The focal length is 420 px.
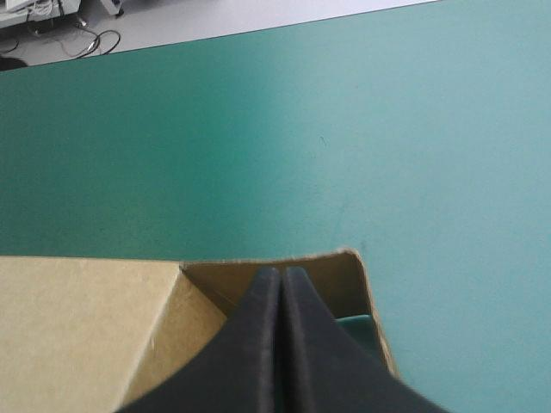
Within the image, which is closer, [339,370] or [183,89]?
[339,370]

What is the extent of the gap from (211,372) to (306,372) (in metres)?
0.016

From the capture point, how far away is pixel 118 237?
0.500m

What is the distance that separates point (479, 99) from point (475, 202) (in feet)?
0.433

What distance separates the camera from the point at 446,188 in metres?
0.435

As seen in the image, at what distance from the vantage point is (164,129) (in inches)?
22.60

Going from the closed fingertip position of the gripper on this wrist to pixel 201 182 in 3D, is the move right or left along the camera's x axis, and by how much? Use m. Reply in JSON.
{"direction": "left", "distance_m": 0.089}

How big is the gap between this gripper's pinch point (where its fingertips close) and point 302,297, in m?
0.025

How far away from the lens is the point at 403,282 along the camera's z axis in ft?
1.305

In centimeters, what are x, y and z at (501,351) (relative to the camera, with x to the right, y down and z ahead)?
(18.6, 13.5, 35.2)

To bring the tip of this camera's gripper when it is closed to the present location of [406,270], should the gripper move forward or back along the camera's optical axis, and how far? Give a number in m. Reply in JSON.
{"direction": "forward", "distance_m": 0.281}

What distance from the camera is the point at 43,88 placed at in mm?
684

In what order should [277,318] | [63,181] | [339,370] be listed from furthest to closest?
[63,181] > [277,318] > [339,370]

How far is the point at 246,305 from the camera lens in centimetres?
9.4

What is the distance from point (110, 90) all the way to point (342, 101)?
351 mm

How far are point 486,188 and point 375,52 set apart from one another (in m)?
0.233

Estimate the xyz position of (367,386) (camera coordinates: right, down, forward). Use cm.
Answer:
(1.4, 3.1, 6.6)

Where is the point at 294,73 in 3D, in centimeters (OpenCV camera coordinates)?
(2.6, -15.2, 57.2)

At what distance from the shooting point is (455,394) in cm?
34.5

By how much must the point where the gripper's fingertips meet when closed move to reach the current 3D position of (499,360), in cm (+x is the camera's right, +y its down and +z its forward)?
(18.2, 11.0, 22.7)

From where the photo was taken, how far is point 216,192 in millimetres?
501

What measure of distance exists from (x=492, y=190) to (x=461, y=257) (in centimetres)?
7.9

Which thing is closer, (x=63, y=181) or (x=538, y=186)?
(x=538, y=186)

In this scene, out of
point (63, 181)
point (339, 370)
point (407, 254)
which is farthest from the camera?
point (63, 181)

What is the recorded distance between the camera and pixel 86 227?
52.0 cm

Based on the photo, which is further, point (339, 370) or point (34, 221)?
point (34, 221)

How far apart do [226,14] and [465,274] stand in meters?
0.614
